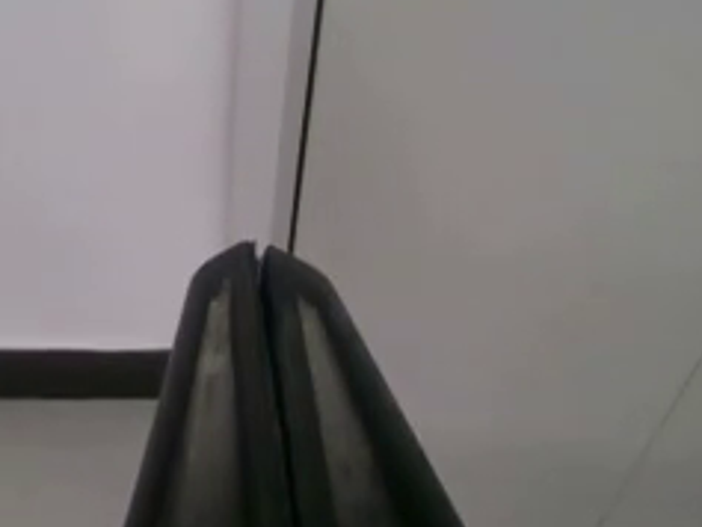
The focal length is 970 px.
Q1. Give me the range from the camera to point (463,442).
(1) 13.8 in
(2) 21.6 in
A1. (2) 21.6 in

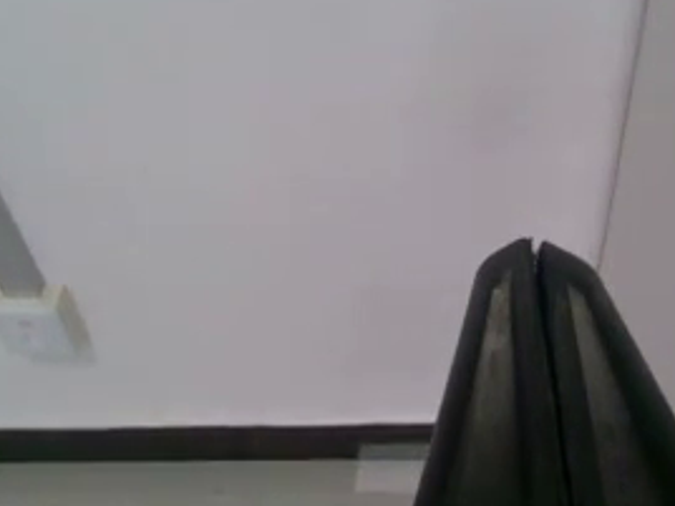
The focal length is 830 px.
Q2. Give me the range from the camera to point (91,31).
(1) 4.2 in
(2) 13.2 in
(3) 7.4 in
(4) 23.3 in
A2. (4) 23.3 in

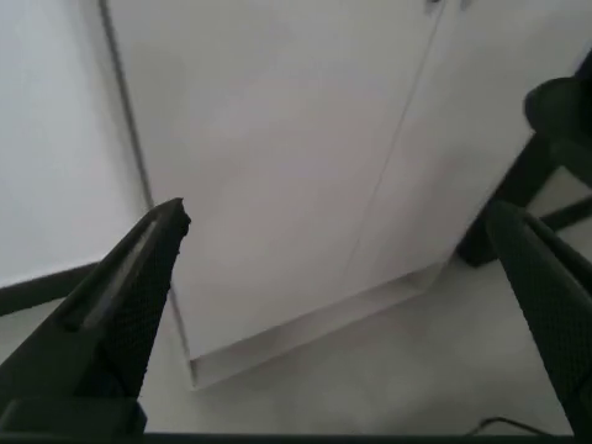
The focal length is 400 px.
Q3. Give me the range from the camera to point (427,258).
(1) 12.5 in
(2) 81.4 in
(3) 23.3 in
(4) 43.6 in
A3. (3) 23.3 in

